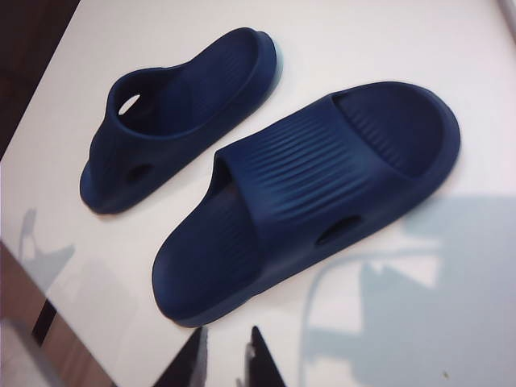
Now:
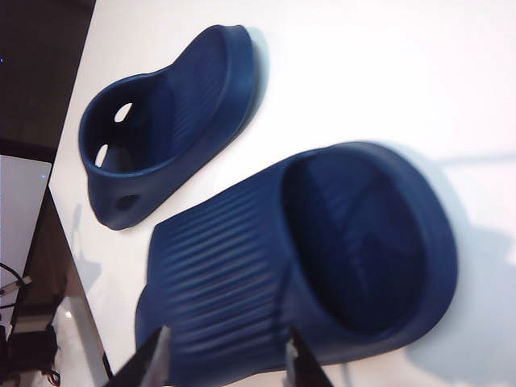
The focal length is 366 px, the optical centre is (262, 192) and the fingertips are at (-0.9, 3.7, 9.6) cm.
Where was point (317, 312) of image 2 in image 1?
[387, 168]
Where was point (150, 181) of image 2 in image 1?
[171, 149]
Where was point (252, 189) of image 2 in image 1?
[309, 114]
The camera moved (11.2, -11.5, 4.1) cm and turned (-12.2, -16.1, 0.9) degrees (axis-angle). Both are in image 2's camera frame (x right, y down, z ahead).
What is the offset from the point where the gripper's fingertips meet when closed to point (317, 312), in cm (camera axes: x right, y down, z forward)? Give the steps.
Match in image 1: (387, 168)
Lens distortion: small
Without the rotation = (387, 168) rotated by (12.2, 16.1, -0.9) degrees = (526, 73)
Parallax in y = 73 - 312 = -239 px
Pixels from centre = 73 - 192 = -119 px
Depth = (focal length × move down - pixels from centre × move ahead) / parallax = (366 × (-11.5) - (-119) × 4.1) / (-239) = (-4209 - (-487.9)) / (-239) = -3721.1 / (-239) = 15.6 cm
Right of the camera = (x - centre x) × depth / focal length = (317 - 262) × 15.6 / 366 = 2.3 cm
Down from the camera = (y - centre y) × depth / focal length = (312 - 192) × 15.6 / 366 = 5.1 cm
From the fingertips = (right, down, depth) - fingertips = (2.3, 5.1, 15.6) - (-0.9, 3.7, 9.6) = (3.2, 1.4, 6.0) cm
Between the fingers? no
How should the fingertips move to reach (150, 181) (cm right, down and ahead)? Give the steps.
Match in image 1: (171, 149)
Lens distortion: small
Without the rotation = (171, 149) rotated by (12.2, 16.1, -0.9) degrees = (273, 69)
Parallax in x = 273 - 150 = 123 px
Pixels from centre = 273 - 262 = 11 px
Depth = (focal length × move right - pixels from centre × move ahead) / parallax = (366 × 11.2 - 11 × 4.1) / 123 = (4099.2 - 45.1) / 123 = 4054.1 / 123 = 33.0 cm
Right of the camera = (x - centre x) × depth / focal length = (150 - 262) × 33.0 / 366 = -10.1 cm
Down from the camera = (y - centre y) × depth / focal length = (181 - 192) × 33.0 / 366 = -1.0 cm
From the fingertips = (right, down, depth) - fingertips = (-10.1, -1.0, 33.0) - (-0.9, 3.7, 9.6) = (-9.2, -4.7, 23.4) cm
Between the fingers? no
